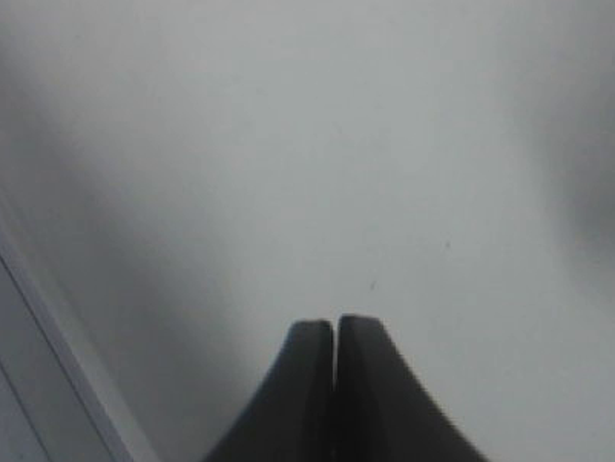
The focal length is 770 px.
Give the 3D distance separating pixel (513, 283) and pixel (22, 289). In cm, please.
About 23.0 centimetres apart.

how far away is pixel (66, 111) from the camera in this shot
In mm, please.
Somewhere near 294 millimetres.

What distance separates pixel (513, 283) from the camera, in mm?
Approximately 171 millimetres.

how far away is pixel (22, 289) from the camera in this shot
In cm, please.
Pixel (22, 289) sits about 33.0 centimetres away.

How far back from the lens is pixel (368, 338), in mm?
109 millimetres, roughly.

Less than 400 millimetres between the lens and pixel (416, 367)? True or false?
true

